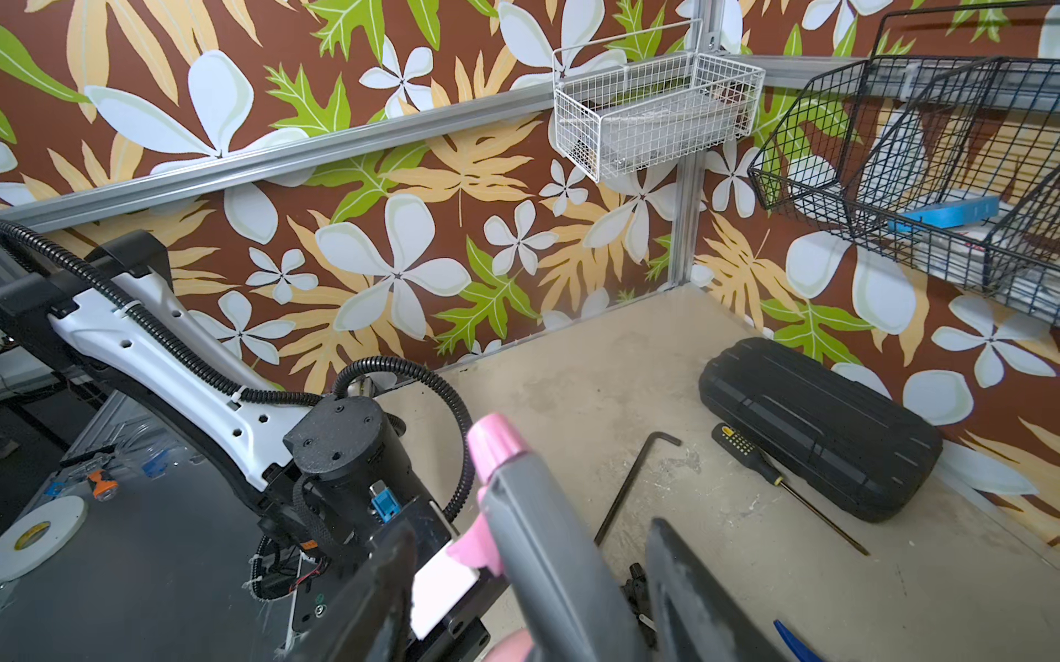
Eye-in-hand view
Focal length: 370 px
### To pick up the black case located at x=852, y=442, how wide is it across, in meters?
Best guess: 0.141 meters.

